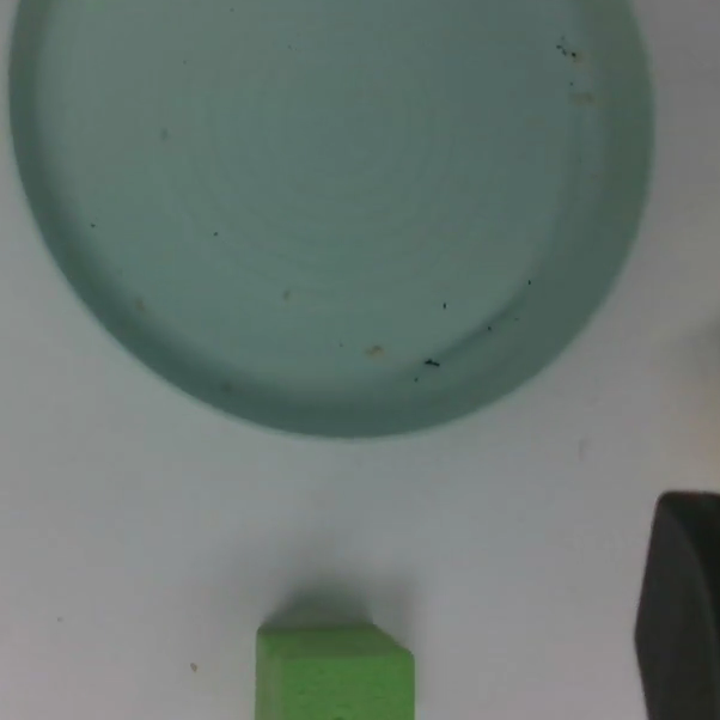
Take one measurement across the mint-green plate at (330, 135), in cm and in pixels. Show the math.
Actual size ~ 19.1 cm
Edges: (14, 148), (651, 148)
Size in pixels = 651 - 14 = 637 px
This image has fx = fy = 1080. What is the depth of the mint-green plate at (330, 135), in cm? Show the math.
Distance = focal length * actual size / size in pixels = 1080 * 19.1 / 637 = 32.4 cm
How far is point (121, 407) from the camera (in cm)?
29.7
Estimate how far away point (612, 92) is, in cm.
34.9
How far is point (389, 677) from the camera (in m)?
0.28
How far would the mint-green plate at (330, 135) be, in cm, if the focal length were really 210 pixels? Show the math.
Distance = focal length * actual size / size in pixels = 210 * 19.1 / 637 = 6.3 cm
